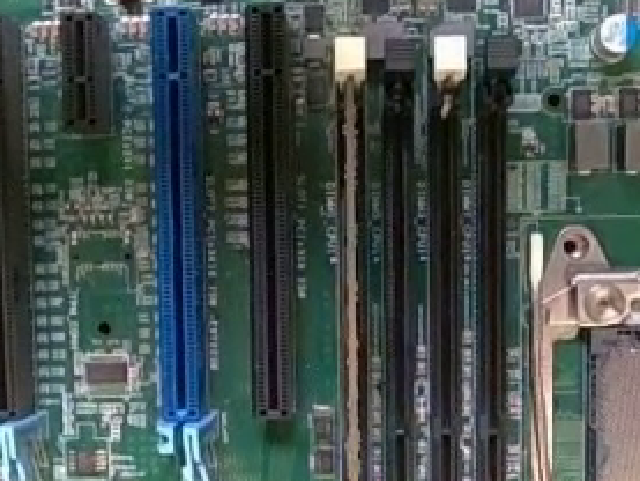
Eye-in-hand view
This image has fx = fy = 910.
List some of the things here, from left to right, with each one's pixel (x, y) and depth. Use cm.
1. black expansion slot: [269, 77]; 19.5 cm
2. cylindrical capacitor: [613, 40]; 19.2 cm

